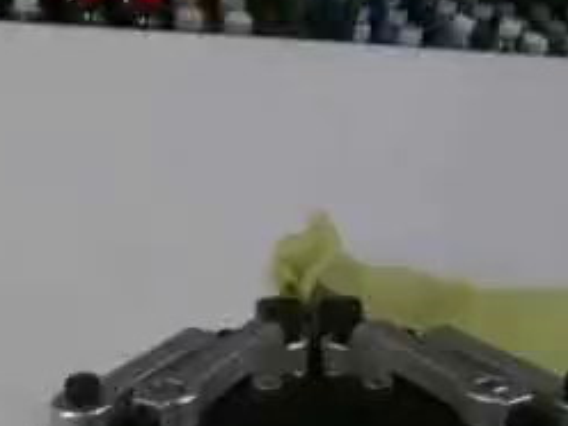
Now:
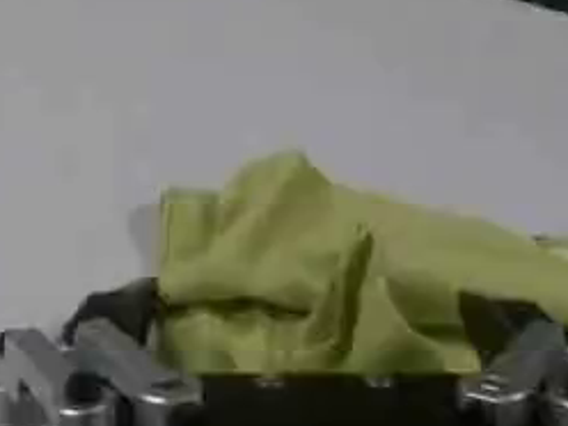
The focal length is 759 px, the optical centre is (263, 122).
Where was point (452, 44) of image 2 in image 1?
[375, 210]
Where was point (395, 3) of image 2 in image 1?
[287, 154]
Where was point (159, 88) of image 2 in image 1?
out of view
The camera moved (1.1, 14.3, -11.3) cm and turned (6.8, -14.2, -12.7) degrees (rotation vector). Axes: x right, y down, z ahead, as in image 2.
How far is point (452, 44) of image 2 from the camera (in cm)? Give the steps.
In image 1: (375, 210)
Lens distortion: small
Without the rotation = (375, 210) rotated by (-6.8, 14.2, 12.7) degrees = (547, 359)
Shift in y = 359 - 44 = 315 px
Pixels from centre = 359 - 122 = 237 px
Depth = (focal length * move down - pixels from centre * move ahead) / shift = (759 * 14.3 - 237 * (-11.3)) / 315 = (10853.7 - (-2678.1)) / 315 = 13531.8 / 315 = 43.0 cm
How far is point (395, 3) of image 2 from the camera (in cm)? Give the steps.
In image 1: (287, 154)
Lens distortion: small
Without the rotation = (287, 154) rotated by (-6.8, 14.2, 12.7) degrees = (462, 274)
Shift in y = 274 - 3 = 271 px
Pixels from centre = 274 - 122 = 152 px
Depth = (focal length * move down - pixels from centre * move ahead) / shift = (759 * 14.3 - 152 * (-11.3)) / 271 = (10853.7 - (-1717.6)) / 271 = 12571.3 / 271 = 46.4 cm
